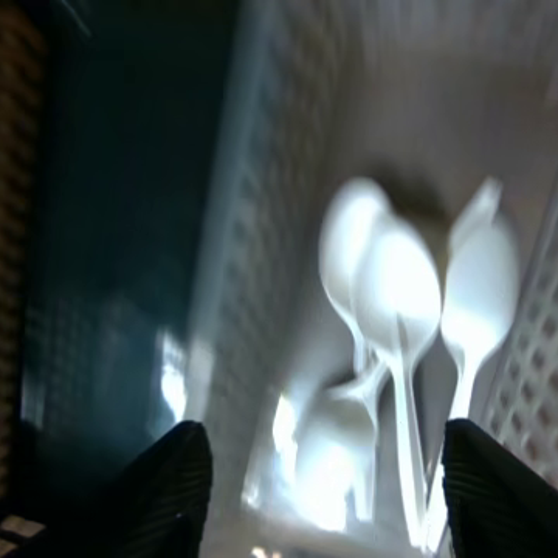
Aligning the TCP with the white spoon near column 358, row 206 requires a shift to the right.
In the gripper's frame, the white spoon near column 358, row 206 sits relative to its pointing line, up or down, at 0.4 inches up.
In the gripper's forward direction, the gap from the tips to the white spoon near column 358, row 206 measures 5.4 inches.
